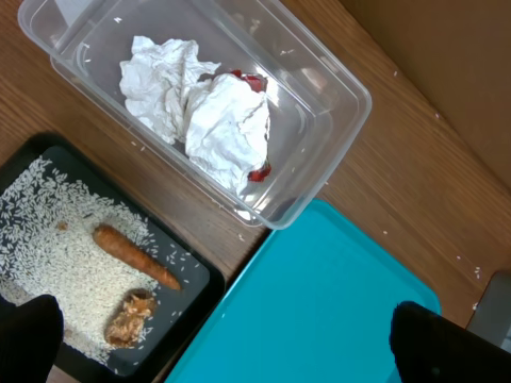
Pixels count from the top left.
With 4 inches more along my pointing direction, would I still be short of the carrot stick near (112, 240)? Yes
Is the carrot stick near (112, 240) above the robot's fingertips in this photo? Yes
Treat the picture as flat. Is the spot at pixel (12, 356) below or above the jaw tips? Below
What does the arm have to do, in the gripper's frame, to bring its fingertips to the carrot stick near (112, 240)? Left: 129 millimeters, down: 145 millimeters and forward: 250 millimeters
